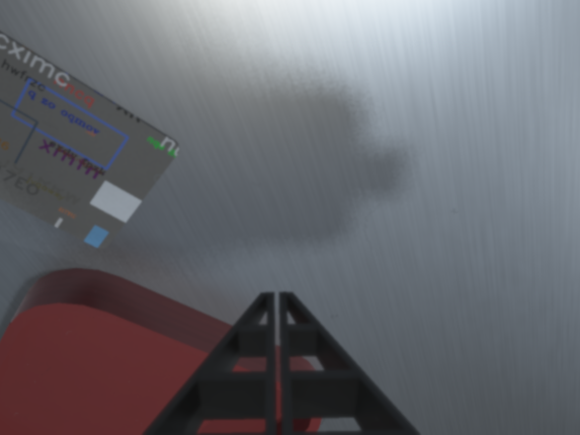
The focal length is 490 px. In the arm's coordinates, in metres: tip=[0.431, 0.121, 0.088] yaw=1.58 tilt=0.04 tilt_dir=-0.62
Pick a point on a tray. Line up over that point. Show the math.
Tray: at (100, 361)
Where the gripper would land: (278, 178)
Gap right in the image ≈ -0.076 m
Gap up in the image ≈ -0.091 m
Image right, in the arm's axes = (cos(yaw), sin(yaw)) = (cos(1.58), sin(1.58)) = (-0.009, 1.000)
Image up, in the arm's axes = (-sin(yaw), cos(yaw)) = (-1.000, -0.009)
Move = gap right * image right + gap up * image up = -0.076 * (-0.009, 1.000) + (-0.091) * (-1.000, -0.009) = (0.092, -0.075) m
New position = tip + move = (0.431, 0.121) + (0.092, -0.075) = (0.523, 0.046) m
Distance to move = sqrt(0.092^2 + (-0.075)^2) = 0.119 m
Lined up to begin with (within 0.02 m)? 0.119 >= 0.02, so no
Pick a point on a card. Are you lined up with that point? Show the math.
Card: at (46, 136)
Where the gripper would land: (278, 178)
Gap right in the image ≈ -0.069 m
Gap up in the image ≈ 0.016 m
Image right, in the arm's axes = (cos(yaw), sin(yaw)) = (cos(1.58), sin(1.58)) = (-0.009, 1.000)
Image up, in the arm's axes = (-sin(yaw), cos(yaw)) = (-1.000, -0.009)
Move = gap right * image right + gap up * image up = -0.069 * (-0.009, 1.000) + 0.016 * (-1.000, -0.009) = (-0.015, -0.069) m
New position = tip + move = (0.431, 0.121) + (-0.015, -0.069) = (0.416, 0.052) m
Distance to move = sqrt((-0.015)^2 + (-0.069)^2) = 0.071 m
Lined up (within 0.02 m)? 0.071 >= 0.02, so no
